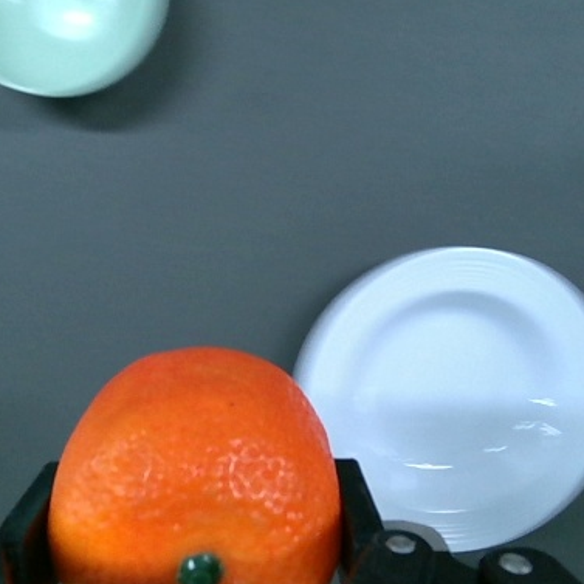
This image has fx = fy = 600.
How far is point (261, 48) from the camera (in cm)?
41.3
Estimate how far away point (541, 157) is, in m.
0.430
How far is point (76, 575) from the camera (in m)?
0.122
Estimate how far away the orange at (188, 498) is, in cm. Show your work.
Real size ≈ 6.1 cm
Edges: (51, 498), (338, 498)
Apparent size = 338 − 51 = 287 px
Distance from the camera = focal length × real size ÷ apparent size = 600 × 6.1 ÷ 287 = 12.8 cm
